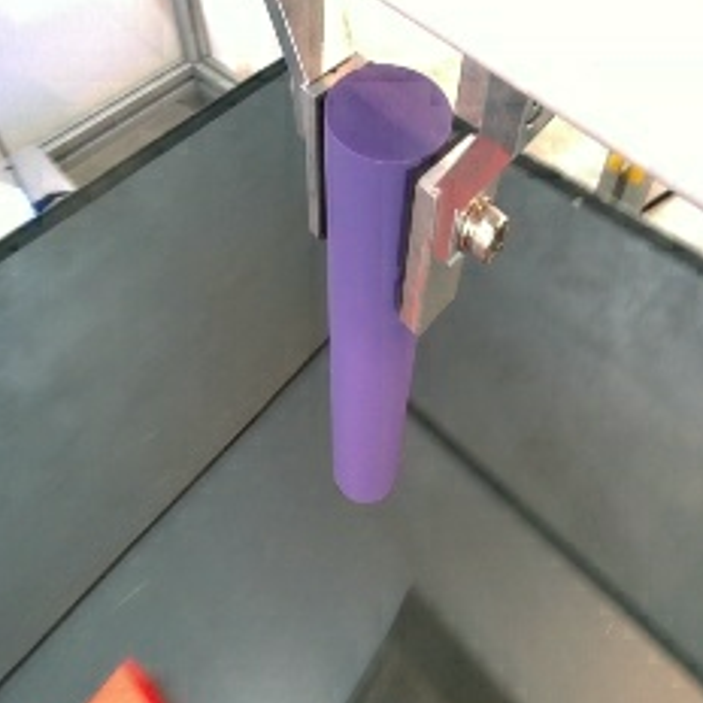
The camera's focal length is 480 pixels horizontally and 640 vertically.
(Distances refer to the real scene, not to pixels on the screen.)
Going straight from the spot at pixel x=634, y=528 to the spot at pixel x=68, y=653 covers 47.5 centimeters.
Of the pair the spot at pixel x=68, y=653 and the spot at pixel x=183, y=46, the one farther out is the spot at pixel x=183, y=46.
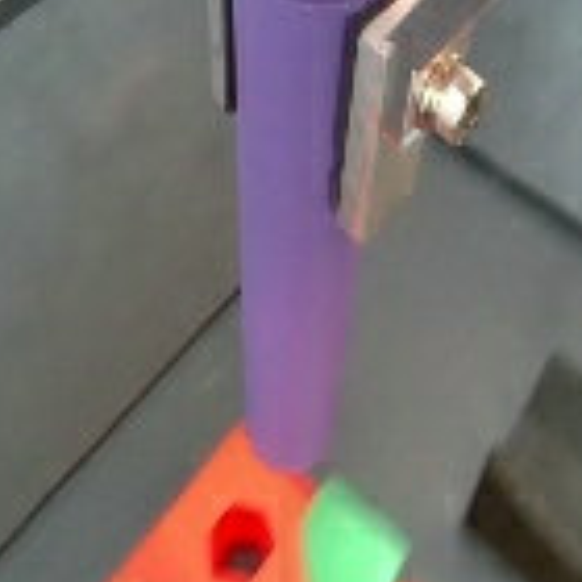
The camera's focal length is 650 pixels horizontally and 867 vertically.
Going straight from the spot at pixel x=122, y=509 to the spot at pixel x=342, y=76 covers 35.0 centimeters.
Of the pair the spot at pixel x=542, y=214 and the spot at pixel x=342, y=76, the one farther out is the spot at pixel x=542, y=214.
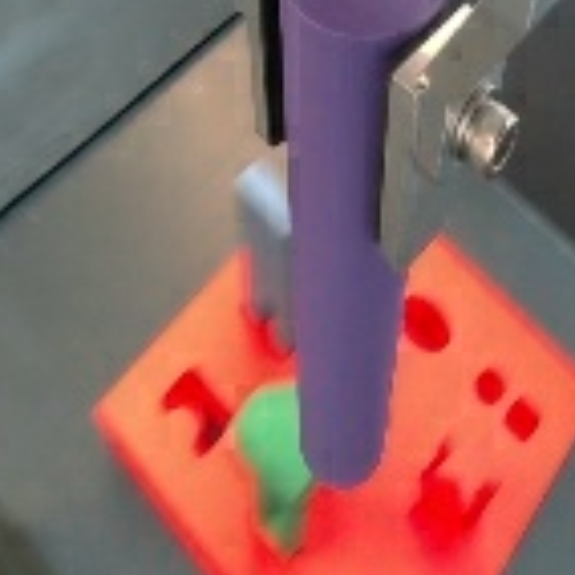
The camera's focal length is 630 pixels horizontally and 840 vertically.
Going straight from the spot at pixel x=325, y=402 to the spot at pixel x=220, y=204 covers 34.2 centimeters.
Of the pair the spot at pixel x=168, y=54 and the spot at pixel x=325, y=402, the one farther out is the spot at pixel x=168, y=54.
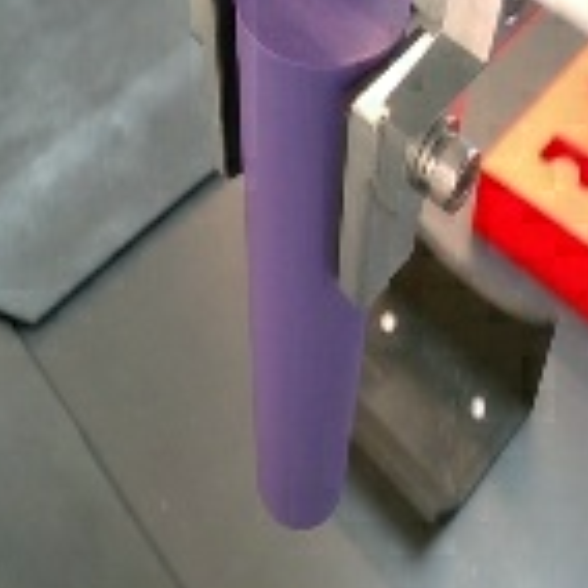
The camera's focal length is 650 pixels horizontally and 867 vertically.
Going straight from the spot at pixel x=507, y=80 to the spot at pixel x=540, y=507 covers 31.0 centimeters.
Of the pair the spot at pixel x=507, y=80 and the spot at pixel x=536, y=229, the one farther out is the spot at pixel x=507, y=80.
